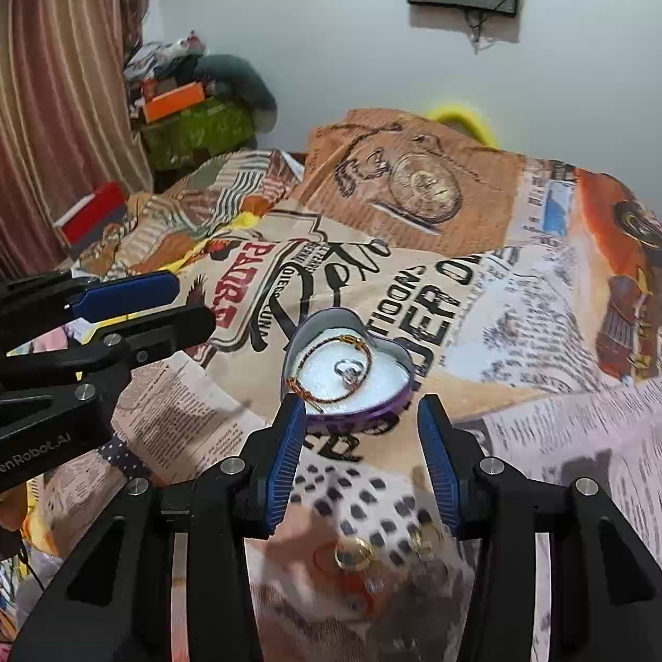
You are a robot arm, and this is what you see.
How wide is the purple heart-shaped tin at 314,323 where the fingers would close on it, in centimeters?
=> 10.2 cm
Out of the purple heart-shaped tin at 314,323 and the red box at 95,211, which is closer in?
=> The purple heart-shaped tin
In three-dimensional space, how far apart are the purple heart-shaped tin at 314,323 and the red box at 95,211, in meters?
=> 1.100 m
